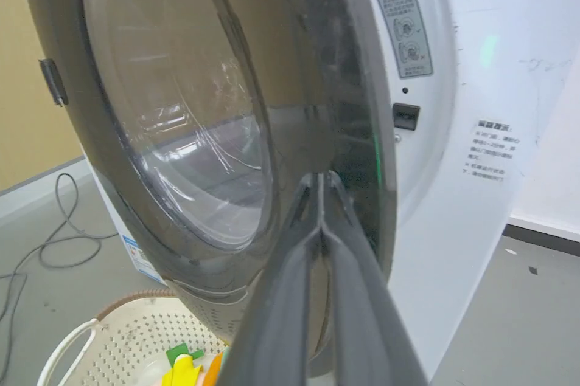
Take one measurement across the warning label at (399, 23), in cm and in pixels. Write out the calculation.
True span ≈ 2.5 cm
Edge pixels: (387, 27), (421, 17)
Span in pixels = √((421 − 387)² + (27 − 17)²) = 35 px
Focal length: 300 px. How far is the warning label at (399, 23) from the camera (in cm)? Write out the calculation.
Depth = focal length × true span / span in pixels = 300 × 2.5 / 35 = 21.4 cm
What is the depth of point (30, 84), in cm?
82.9
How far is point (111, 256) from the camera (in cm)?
73.9
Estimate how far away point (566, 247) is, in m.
0.748
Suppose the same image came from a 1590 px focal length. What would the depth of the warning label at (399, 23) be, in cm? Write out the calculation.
Depth = focal length × true span / span in pixels = 1590 × 2.5 / 35 = 113.6 cm
